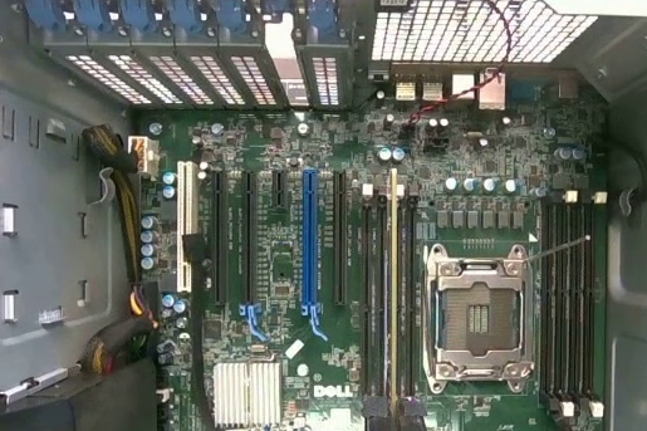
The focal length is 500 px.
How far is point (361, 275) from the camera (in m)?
0.34
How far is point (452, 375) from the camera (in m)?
0.34
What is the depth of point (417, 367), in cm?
34.1
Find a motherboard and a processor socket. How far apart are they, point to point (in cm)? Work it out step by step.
Motherboard: at (451, 304), depth ≈ 34.0 cm
Processor socket: at (476, 302), depth ≈ 34.0 cm
Difference in the image plane ≈ 1.7 cm
Depth difference = 34.0 − 34.0 = 0.0 cm
Distance = √(difference in the image plane² + depth difference²) = √(1.7² + 0.0²) = 1.7 cm
